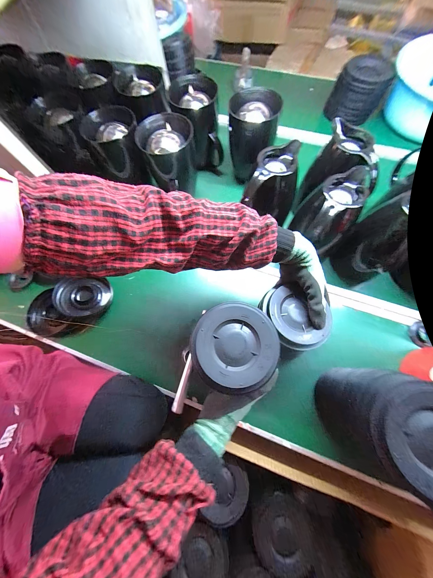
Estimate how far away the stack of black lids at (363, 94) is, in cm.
60.5
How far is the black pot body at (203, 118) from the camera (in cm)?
55.6
